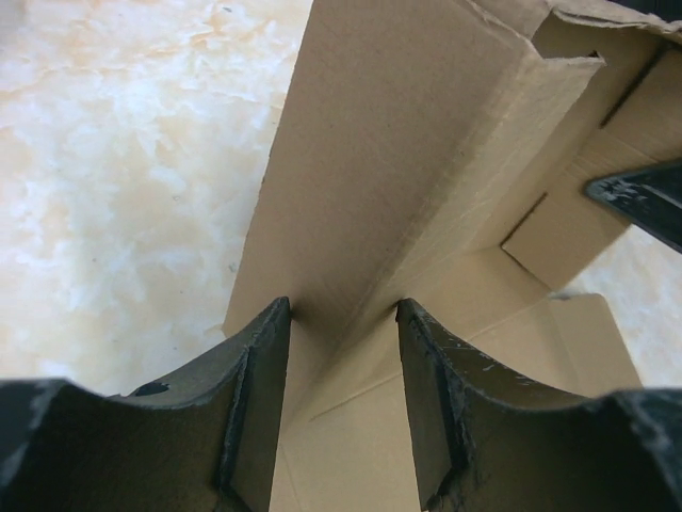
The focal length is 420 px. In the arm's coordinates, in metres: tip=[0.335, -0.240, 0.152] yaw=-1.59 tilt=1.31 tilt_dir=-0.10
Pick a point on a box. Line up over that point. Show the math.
Box: pixel (445, 130)
Spot straight below the gripper: (349, 310)
Offset right in the image ≈ 0.002 m
Offset up in the image ≈ 0.023 m
Image right, in the arm's axes = (cos(yaw), sin(yaw)) = (cos(-1.59), sin(-1.59)) = (-0.019, -1.000)
Image up, in the arm's axes = (-sin(yaw), cos(yaw)) = (1.000, -0.019)
Move = offset right × image right + offset up × image up = 0.002 × (-0.019, -1.000) + 0.023 × (1.000, -0.019) = (0.023, -0.002) m
New position = tip + move = (0.335, -0.240) + (0.023, -0.002) = (0.358, -0.242) m
Length of the move = √(0.023² + (-0.002)²) = 0.023 m
Lined up already (within 0.02 m)? 0.023 ≥ 0.02, so no
